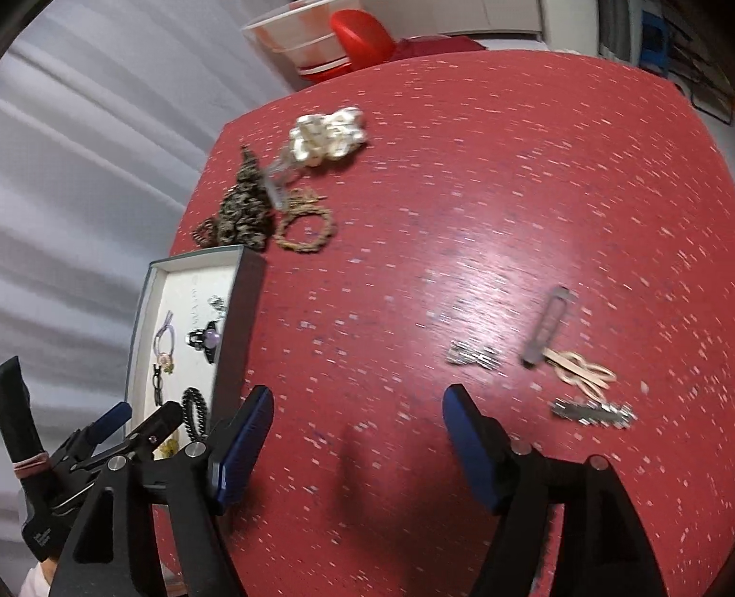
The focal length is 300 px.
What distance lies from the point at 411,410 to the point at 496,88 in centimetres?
32.1

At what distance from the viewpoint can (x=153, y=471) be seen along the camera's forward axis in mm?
62

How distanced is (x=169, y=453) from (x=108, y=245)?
0.42 meters

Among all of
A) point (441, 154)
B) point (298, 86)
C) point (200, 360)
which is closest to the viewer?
point (441, 154)

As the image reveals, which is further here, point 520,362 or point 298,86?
point 298,86

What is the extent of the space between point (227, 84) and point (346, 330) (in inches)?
33.23

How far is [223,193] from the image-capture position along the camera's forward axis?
1.150ft

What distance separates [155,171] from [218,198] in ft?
0.97

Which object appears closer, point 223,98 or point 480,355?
point 480,355

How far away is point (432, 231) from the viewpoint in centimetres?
21.3

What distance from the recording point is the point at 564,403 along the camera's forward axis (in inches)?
5.53

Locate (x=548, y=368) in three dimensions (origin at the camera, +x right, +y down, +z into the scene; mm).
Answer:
(114, 42, 155)

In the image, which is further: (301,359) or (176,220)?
(176,220)

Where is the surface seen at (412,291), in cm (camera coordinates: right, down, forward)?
(3.2, -0.5, 20.5)

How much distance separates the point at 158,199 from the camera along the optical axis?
473mm

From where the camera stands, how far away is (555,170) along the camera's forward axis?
7.30 inches

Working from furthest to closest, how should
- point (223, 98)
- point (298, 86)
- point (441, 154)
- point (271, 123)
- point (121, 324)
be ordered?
point (298, 86), point (223, 98), point (121, 324), point (271, 123), point (441, 154)

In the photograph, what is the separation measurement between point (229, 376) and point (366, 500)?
15.1 cm

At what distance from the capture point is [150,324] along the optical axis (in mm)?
325

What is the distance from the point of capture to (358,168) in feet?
0.85

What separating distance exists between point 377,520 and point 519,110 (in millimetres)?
370

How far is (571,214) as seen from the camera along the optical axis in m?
0.17

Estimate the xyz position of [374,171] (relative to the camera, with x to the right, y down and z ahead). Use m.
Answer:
(0.007, -0.117, 0.252)
